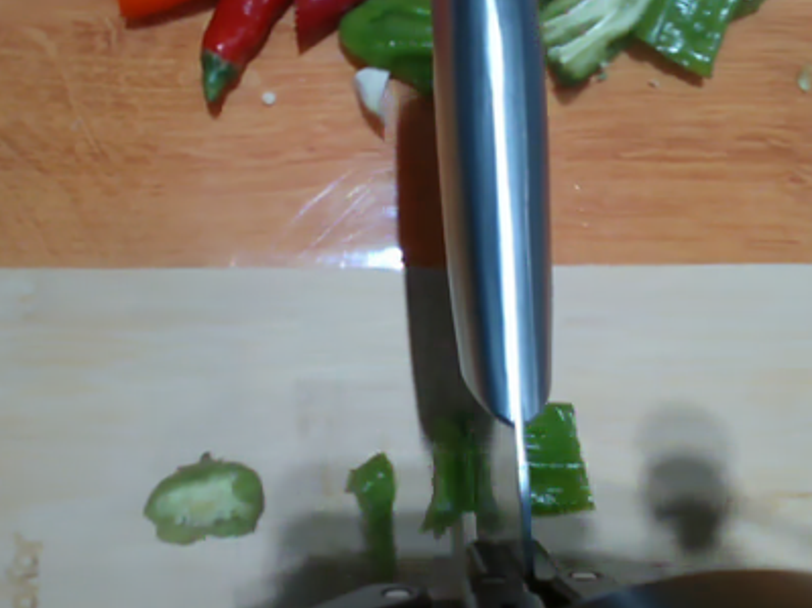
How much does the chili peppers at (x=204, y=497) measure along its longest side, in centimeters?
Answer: roughly 3.7 centimeters
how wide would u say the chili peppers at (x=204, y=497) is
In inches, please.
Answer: roughly 1.0 inches
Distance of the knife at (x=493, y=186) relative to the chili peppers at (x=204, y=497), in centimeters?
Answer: roughly 15.3 centimeters
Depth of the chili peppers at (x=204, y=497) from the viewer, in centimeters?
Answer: roughly 29.2 centimeters
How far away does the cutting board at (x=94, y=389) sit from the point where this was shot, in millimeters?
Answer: roughly 294 millimeters
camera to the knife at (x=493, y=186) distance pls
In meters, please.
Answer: roughly 0.185 meters
